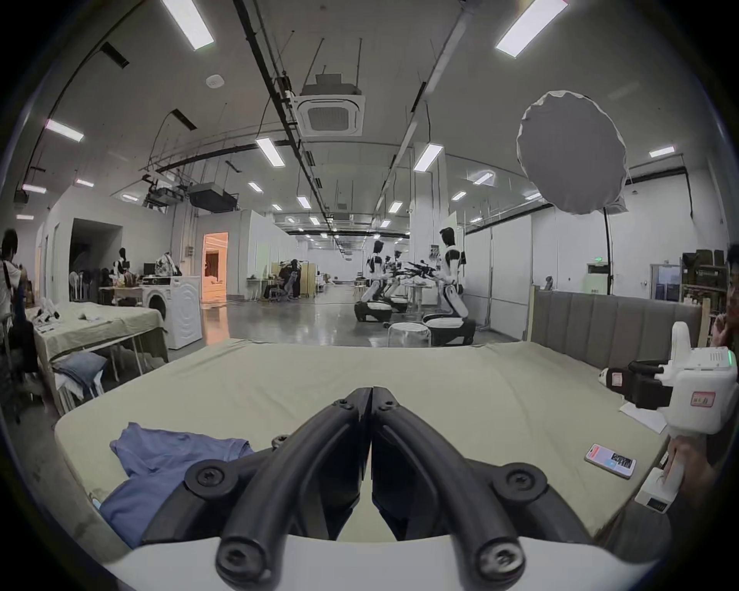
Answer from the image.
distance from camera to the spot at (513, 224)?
I'd estimate 2.70 meters.
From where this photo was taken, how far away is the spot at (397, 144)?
I'd estimate 5.94 meters.
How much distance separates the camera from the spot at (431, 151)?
3.65 meters or so.
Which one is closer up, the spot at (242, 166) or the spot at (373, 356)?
Closer: the spot at (373, 356)
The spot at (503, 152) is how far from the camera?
That's 5.32 meters.
